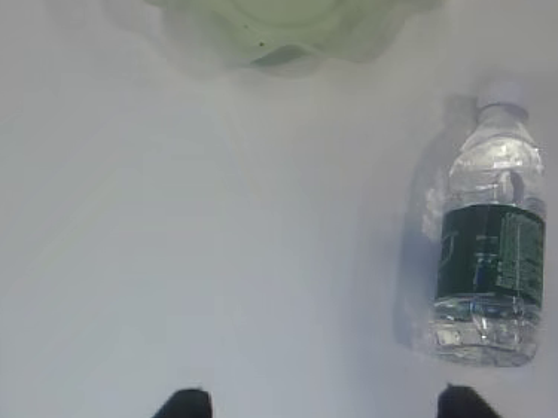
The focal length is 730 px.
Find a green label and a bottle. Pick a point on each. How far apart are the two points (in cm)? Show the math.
Green label: pixel (493, 243), depth ≈ 40.8 cm
Bottle: pixel (485, 316), depth ≈ 40.0 cm
Offset in the image plane ≈ 4.0 cm
Depth offset = 40.8 − 40.0 = 0.8 cm
Total distance = √(offset in the image plane² + depth offset²) = √(4.0² + 0.8²) = 4.1 cm
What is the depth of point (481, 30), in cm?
52.5
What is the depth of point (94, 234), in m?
0.47
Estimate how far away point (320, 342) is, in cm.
44.6
